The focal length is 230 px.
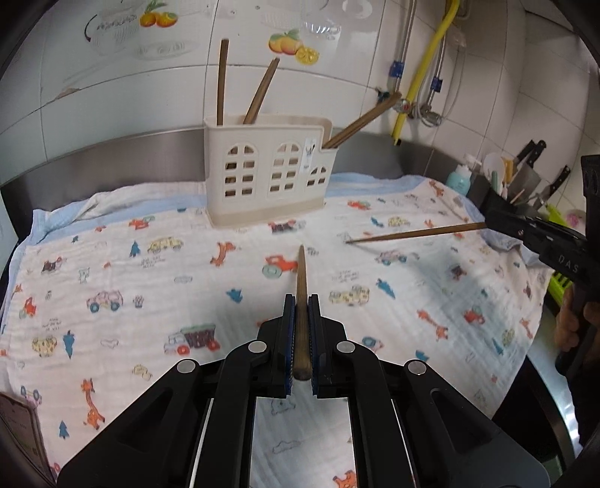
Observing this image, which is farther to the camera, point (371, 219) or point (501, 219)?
point (371, 219)

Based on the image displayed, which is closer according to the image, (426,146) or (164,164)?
(164,164)

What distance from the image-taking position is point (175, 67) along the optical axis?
0.798 ft

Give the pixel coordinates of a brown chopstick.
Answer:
(301, 293)

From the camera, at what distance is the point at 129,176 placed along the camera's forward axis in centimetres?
29.6

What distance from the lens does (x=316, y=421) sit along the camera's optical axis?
145 mm

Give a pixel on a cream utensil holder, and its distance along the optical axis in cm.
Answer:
[268, 176], 29.1 cm

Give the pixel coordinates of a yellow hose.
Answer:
[424, 71]

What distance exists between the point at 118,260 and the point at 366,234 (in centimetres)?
35.8

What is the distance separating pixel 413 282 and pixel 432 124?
0.433 metres

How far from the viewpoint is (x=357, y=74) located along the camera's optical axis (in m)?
0.381

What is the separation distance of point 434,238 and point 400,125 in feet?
1.012

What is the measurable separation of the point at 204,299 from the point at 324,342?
17.6cm

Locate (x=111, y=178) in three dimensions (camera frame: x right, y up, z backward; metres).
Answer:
(-0.323, 0.109, -0.280)

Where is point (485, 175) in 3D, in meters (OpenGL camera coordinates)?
(0.498, 0.184, -0.463)

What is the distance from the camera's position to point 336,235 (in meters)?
0.337

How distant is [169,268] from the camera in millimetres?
236

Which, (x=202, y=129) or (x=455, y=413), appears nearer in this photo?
(x=455, y=413)

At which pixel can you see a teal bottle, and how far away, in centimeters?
(459, 180), 48.9 centimeters

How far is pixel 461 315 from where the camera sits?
24.9 centimetres

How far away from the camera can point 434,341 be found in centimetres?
21.6

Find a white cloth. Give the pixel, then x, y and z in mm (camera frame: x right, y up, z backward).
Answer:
[150,300], at (-159, -61, -198)
